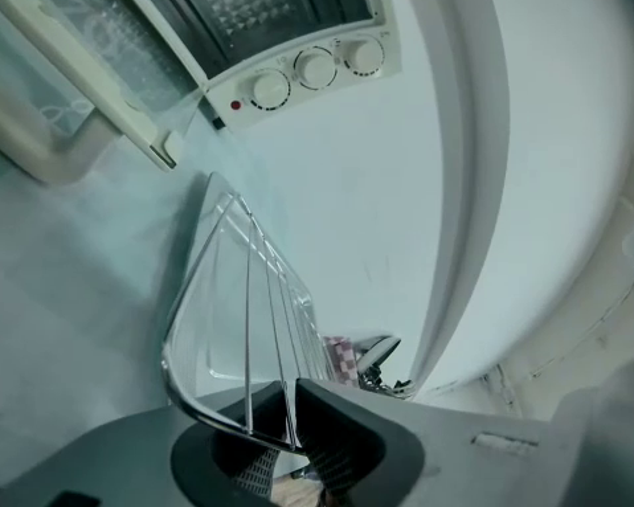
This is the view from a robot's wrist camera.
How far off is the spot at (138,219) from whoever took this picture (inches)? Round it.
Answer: 4 inches.
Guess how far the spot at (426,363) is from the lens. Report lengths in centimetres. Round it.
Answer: 183 centimetres.
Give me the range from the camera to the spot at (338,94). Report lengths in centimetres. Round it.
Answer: 48 centimetres.
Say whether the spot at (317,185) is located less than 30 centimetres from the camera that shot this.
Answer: No.
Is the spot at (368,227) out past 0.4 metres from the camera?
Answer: Yes.
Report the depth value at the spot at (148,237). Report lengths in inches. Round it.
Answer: 4 inches.
